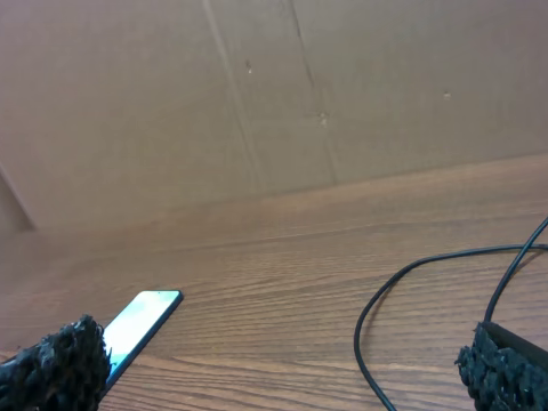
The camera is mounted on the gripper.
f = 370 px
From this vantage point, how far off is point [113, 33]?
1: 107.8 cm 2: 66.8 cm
2
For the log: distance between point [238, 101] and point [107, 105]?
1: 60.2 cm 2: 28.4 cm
2
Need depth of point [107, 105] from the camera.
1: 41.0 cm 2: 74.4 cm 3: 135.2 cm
2
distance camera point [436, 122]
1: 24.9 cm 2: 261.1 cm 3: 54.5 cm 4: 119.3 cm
3
